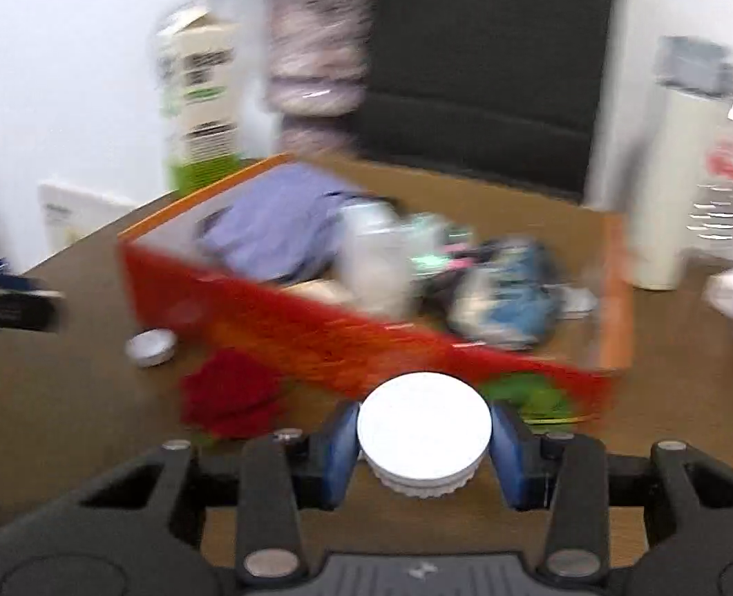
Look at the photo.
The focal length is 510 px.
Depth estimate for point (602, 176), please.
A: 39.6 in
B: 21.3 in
B

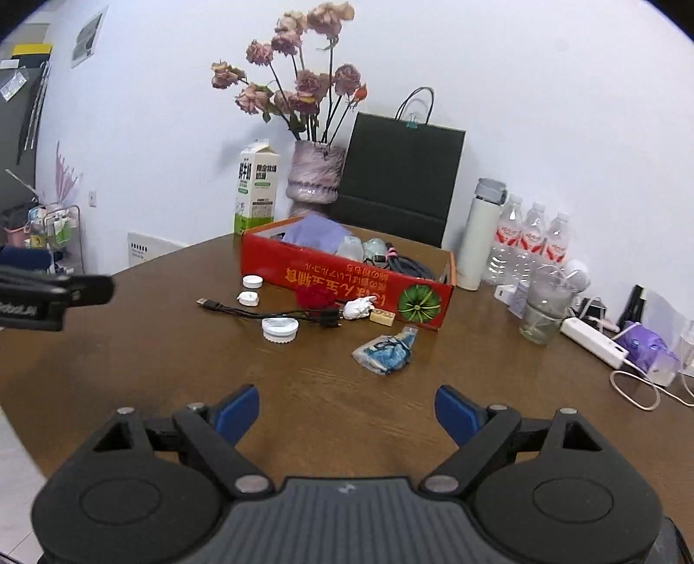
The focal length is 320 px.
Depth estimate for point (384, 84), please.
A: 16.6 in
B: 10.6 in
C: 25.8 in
C

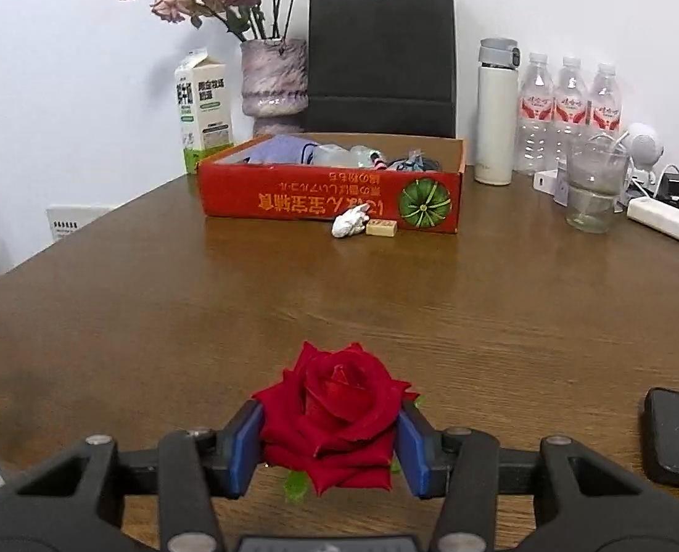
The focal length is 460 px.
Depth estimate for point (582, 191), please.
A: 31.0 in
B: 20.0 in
B

